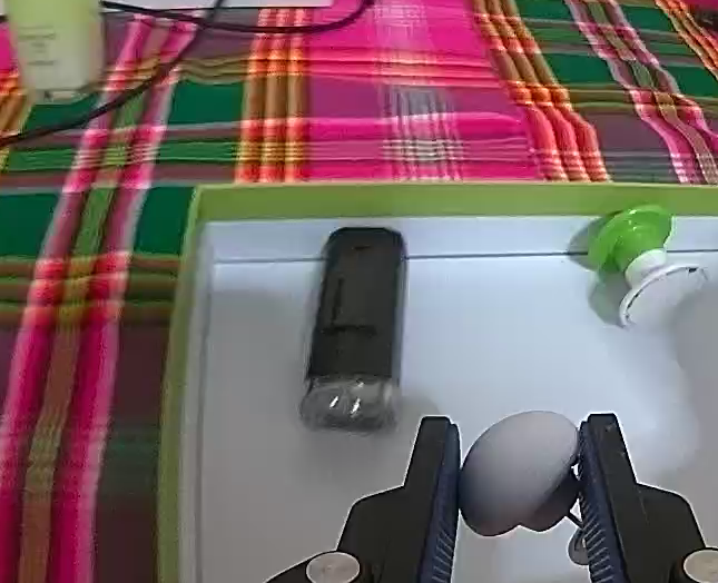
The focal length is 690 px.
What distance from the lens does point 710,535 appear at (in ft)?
0.57

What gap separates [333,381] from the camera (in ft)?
0.61

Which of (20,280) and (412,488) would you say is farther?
(20,280)

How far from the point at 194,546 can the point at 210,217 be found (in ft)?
0.34

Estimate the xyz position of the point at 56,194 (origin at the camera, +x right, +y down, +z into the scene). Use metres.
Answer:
(-0.127, -0.038, 0.263)

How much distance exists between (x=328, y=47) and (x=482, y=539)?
25.5cm

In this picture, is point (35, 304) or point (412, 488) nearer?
point (412, 488)

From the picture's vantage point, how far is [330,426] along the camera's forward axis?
198mm

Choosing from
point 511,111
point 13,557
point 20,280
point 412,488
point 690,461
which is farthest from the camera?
point 511,111

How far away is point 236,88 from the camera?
31.3cm

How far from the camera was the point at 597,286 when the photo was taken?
236 mm

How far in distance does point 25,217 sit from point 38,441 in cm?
10.2

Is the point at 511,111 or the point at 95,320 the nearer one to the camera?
the point at 95,320

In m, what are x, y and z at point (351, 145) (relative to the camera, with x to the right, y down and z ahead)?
(-0.004, -0.061, 0.287)

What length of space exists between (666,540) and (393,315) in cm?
12.8

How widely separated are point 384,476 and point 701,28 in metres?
0.39

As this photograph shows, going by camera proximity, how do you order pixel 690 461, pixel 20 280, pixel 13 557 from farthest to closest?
pixel 20 280 > pixel 690 461 > pixel 13 557

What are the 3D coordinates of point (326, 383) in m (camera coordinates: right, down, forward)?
(-0.009, 0.025, 0.186)

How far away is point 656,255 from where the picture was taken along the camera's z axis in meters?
0.21

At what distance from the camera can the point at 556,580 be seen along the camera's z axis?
0.17 m

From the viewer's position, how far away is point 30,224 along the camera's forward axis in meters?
0.25

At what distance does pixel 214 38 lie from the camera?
0.34m

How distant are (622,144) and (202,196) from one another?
0.19 metres
